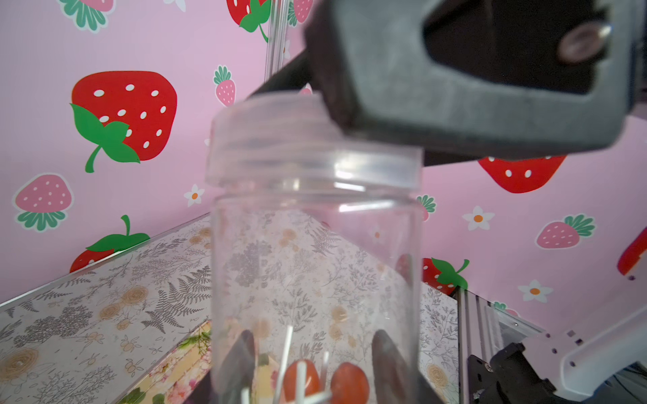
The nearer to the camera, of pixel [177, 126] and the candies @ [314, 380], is the candies @ [314, 380].
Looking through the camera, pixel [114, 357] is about 34.8 cm away.
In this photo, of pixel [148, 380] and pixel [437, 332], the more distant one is pixel [437, 332].
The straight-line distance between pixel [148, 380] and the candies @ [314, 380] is 41.6 cm.
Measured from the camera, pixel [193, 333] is 39.6 cm away.
